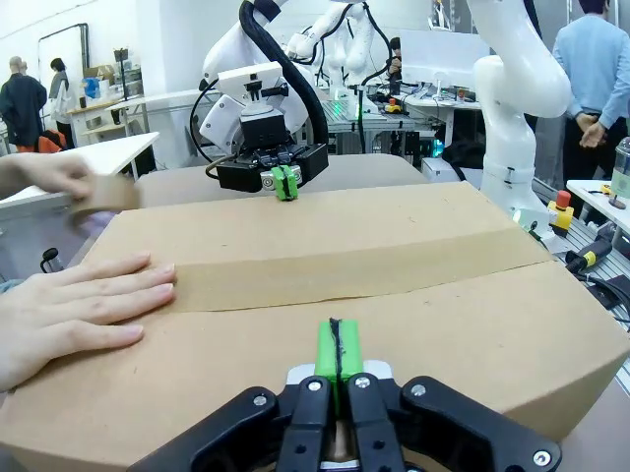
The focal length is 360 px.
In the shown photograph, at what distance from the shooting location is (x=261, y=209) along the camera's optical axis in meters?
0.305

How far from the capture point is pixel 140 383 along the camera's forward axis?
14.6 cm

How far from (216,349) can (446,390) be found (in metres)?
0.116

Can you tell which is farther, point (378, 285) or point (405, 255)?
point (405, 255)

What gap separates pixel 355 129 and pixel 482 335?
2.041m

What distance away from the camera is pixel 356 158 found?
0.778m

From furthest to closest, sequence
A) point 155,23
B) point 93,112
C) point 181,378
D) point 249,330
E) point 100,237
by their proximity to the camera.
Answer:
1. point 93,112
2. point 155,23
3. point 100,237
4. point 249,330
5. point 181,378

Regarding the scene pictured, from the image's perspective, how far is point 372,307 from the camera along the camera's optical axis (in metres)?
0.193

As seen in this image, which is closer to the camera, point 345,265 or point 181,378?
point 181,378

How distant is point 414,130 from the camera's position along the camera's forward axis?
212.2 cm

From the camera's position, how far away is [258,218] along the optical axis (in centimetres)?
29.1

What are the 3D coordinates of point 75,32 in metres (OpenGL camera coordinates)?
(-3.512, 3.068, -3.746)

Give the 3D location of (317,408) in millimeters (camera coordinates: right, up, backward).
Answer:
(1, -47, -93)

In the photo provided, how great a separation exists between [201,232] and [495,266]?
220 millimetres

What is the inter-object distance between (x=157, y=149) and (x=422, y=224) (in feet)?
13.065

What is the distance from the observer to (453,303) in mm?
190

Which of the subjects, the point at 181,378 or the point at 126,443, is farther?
the point at 181,378

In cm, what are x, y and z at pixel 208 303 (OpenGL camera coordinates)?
(-6.1, -3.7, -19.9)

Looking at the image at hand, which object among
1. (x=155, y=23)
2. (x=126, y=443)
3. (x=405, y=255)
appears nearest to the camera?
(x=126, y=443)

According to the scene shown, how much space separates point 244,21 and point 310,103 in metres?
0.157

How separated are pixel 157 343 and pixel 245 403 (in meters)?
0.099

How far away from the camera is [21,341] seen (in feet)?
0.456

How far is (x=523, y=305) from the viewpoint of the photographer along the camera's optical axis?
18.2 cm
